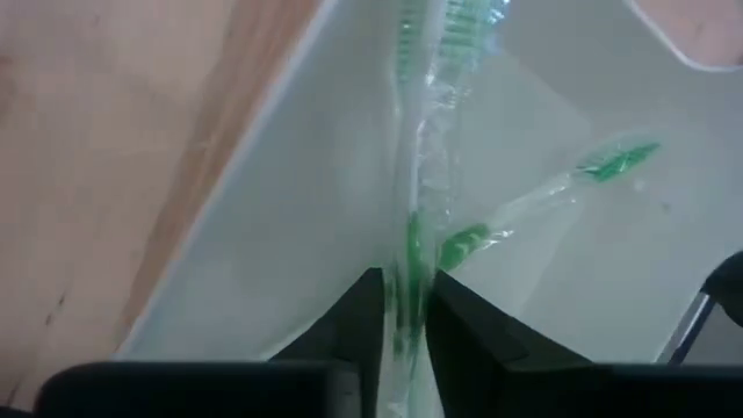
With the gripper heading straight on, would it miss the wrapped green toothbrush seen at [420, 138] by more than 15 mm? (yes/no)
yes
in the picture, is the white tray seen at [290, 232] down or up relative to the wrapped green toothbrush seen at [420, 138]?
down
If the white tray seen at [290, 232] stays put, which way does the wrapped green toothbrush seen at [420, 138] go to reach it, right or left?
left
